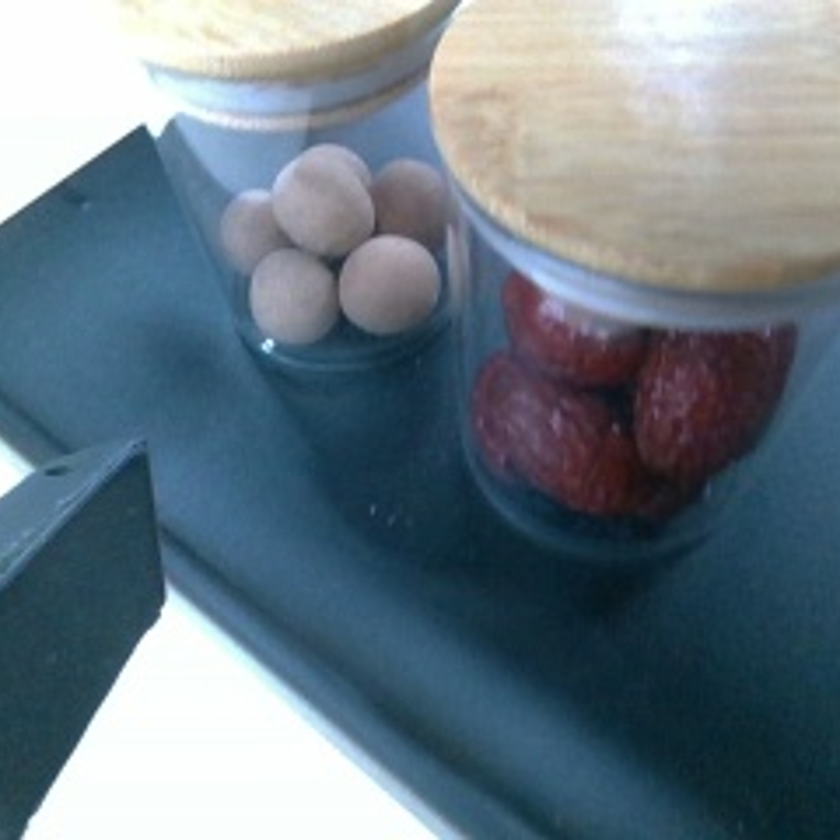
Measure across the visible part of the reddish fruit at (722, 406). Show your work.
Actual size ~ 2.4 cm
Opposite edges: (635, 406), (775, 406)
Apparent size = 775 - 635 = 140 px
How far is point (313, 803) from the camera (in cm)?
14.2
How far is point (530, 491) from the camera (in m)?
0.149
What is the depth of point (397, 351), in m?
0.182
